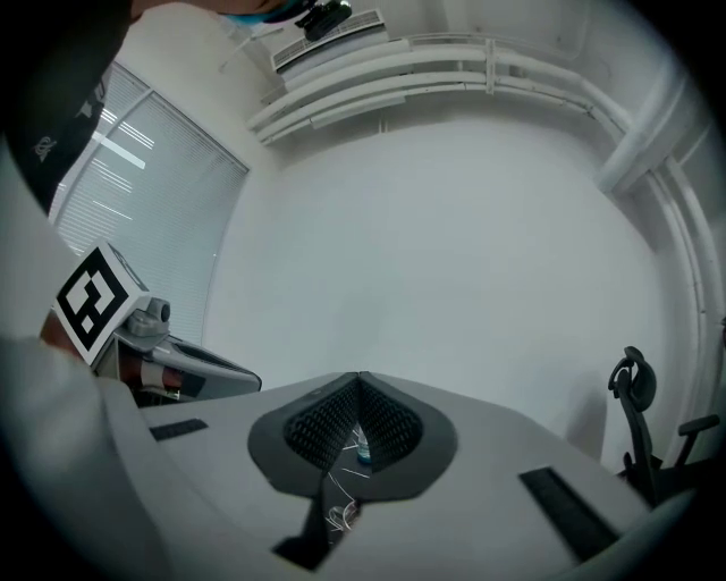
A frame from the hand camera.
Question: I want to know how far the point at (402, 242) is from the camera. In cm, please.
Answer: 86.1 cm.

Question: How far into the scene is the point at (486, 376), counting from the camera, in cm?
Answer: 60.8 cm.

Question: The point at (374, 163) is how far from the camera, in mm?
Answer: 1042 mm.

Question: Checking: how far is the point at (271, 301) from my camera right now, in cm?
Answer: 102.1 cm.

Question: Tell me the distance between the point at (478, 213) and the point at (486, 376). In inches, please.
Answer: 31.1 in.

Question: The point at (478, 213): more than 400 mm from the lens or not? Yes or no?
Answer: Yes.

